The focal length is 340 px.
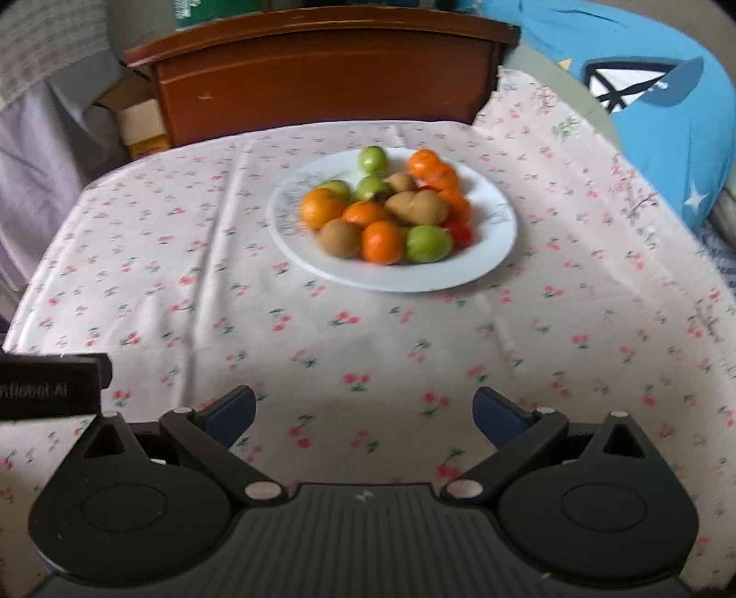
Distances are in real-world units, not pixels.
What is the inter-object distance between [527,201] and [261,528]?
355mm

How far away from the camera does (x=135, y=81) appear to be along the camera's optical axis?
1.673ft

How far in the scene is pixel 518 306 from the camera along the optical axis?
0.222 m

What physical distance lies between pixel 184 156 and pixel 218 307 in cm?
28.3

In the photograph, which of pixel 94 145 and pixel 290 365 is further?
pixel 94 145

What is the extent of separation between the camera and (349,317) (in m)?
0.217

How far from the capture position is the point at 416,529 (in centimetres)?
4.7

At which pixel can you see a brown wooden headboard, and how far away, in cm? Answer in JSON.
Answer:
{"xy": [322, 78], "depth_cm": 35.4}

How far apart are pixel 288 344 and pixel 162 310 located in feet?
0.346

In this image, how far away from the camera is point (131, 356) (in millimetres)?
195

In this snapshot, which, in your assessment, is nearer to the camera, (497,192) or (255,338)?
(255,338)

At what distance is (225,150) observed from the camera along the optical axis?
0.375 metres

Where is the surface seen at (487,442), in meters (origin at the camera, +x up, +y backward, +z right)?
(-0.070, -0.163, 0.066)

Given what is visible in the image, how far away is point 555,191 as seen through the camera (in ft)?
1.006

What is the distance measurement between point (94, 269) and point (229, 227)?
146 mm

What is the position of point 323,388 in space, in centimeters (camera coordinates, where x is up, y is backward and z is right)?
(-4.4, -18.6, -2.2)

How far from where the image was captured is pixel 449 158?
14.14 inches

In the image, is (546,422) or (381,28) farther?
(381,28)
